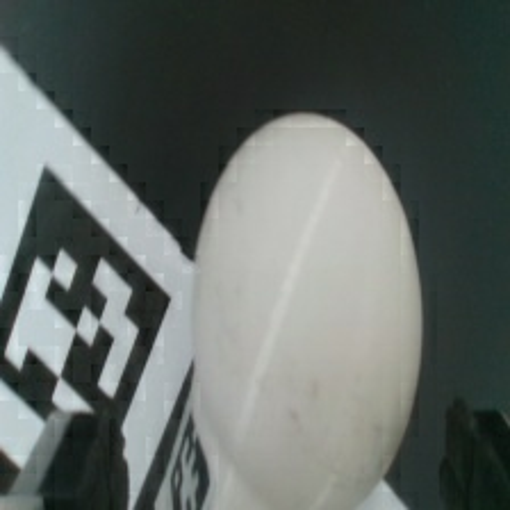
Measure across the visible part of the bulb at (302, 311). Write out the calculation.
Actual size ≈ 5.3 cm
Edge pixels: (194, 311), (420, 311)
Apparent size = 420 − 194 = 226 px
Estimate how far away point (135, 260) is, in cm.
12.5
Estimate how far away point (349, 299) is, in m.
0.075
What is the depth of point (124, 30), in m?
0.117
